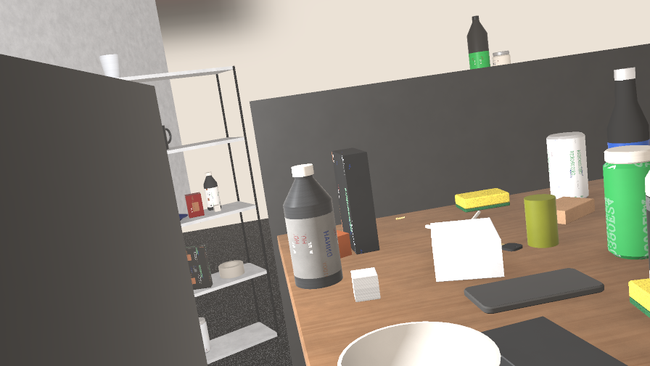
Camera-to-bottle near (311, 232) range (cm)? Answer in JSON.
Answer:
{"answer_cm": 73.8}
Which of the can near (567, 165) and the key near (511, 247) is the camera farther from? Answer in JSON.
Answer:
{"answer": "can"}
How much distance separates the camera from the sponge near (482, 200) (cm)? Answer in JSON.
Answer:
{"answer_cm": 104.4}
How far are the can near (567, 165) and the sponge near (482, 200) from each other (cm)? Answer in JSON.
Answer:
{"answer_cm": 16.4}
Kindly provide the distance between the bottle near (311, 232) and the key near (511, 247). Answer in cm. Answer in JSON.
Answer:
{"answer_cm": 29.6}
